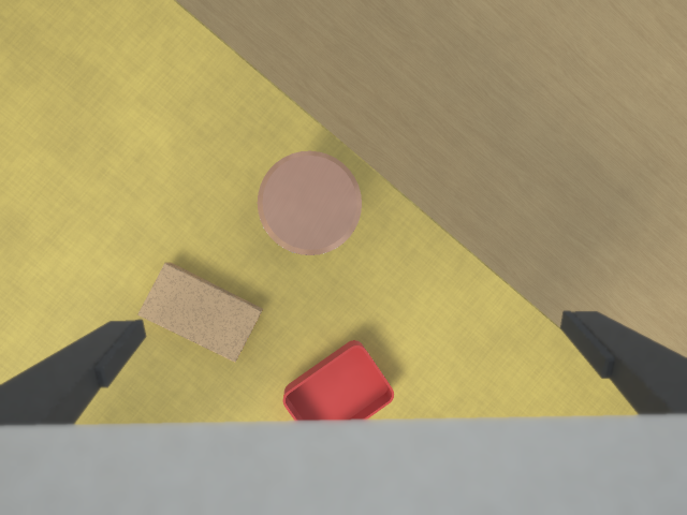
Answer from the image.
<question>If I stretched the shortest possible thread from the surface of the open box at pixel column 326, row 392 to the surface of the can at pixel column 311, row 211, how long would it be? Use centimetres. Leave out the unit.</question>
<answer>8.9</answer>
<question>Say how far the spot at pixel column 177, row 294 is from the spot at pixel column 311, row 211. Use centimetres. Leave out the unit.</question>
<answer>16.3</answer>
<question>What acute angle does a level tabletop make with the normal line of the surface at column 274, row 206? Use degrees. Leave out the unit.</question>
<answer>90</answer>
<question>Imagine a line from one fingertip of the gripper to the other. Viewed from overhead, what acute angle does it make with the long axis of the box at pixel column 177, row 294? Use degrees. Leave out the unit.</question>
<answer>29</answer>
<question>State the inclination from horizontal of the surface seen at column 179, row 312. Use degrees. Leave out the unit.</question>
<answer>0</answer>
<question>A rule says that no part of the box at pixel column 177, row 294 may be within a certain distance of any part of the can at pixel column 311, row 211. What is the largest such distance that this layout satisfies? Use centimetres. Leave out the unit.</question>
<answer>6.1</answer>
